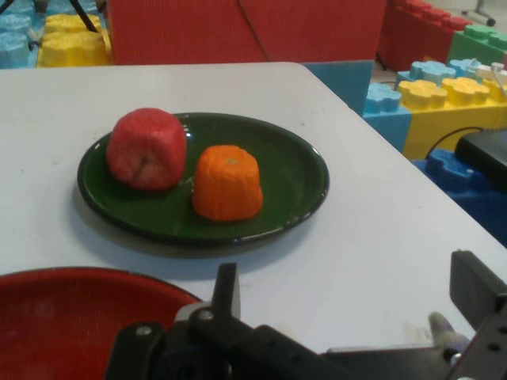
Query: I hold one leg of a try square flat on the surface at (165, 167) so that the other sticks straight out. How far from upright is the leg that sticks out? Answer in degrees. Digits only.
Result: 89
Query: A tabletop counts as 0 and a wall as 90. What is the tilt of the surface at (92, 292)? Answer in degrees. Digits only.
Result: 54
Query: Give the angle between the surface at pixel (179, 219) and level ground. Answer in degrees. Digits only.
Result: 2
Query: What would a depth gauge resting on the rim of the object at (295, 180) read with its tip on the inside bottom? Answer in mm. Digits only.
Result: 30
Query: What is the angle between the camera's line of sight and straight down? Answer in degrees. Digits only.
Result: 57
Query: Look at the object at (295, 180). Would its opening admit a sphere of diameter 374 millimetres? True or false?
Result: False.
